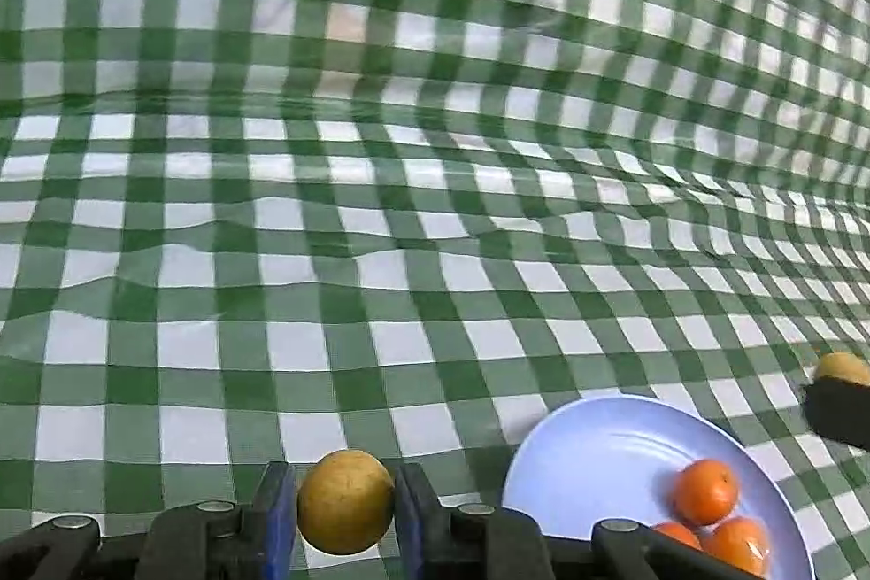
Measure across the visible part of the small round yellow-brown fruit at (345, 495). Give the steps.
Physical size ≈ 2.2 cm
Opposite edges: (345, 450), (345, 554)
Size in pixels = 554 - 450 = 104 px
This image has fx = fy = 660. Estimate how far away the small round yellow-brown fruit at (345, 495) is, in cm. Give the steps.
Distance = focal length × physical size / size in pixels = 660 × 2.2 / 104 = 14.0 cm
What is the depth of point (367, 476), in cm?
13.2
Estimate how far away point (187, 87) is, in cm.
50.2
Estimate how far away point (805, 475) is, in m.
0.374
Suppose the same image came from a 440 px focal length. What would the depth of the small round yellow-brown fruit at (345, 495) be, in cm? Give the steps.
Distance = focal length × physical size / size in pixels = 440 × 2.2 / 104 = 9.3 cm
